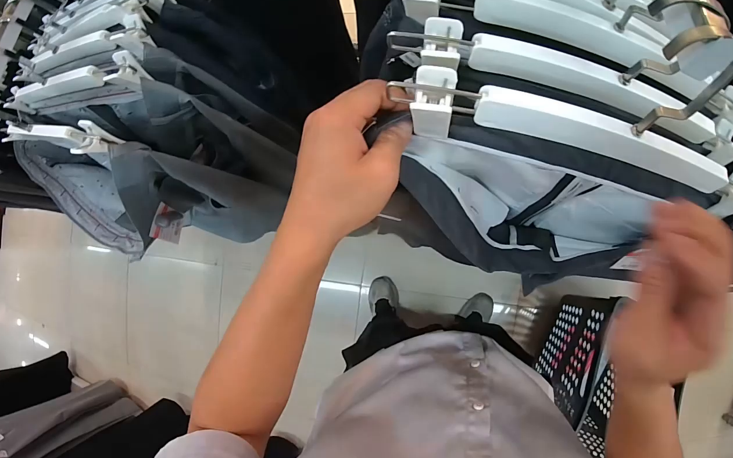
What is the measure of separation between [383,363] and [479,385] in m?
0.141

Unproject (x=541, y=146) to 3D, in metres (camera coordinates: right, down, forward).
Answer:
(0.116, -0.058, 0.215)

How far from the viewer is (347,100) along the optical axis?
21.0 cm

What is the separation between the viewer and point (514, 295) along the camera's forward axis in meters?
1.274

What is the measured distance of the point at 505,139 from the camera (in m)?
0.220

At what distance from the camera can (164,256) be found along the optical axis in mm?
1506

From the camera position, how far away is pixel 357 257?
134.7cm

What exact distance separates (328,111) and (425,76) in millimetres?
61

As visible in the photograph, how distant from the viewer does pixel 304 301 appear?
9.69 inches

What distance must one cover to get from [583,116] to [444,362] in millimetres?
294

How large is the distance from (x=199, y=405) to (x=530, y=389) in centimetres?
32.9

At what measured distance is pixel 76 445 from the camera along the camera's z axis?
2.961 feet

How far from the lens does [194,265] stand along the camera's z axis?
1.470 m

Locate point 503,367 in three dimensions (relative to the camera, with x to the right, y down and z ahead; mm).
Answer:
(156, 152, 358)

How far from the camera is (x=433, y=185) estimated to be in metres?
0.282

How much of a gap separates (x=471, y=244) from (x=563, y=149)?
0.426 ft

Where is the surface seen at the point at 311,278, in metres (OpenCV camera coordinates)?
(-0.037, 0.033, 0.241)
